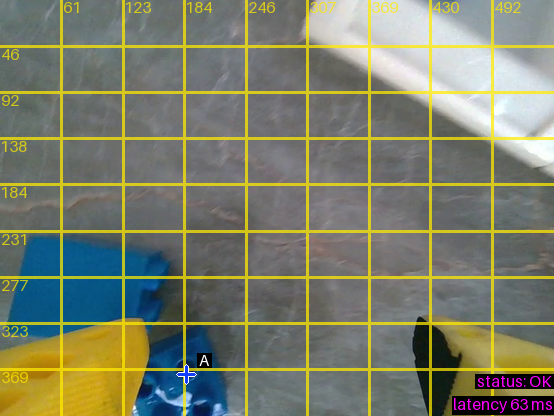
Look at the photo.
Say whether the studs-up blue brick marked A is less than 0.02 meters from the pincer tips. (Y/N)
N

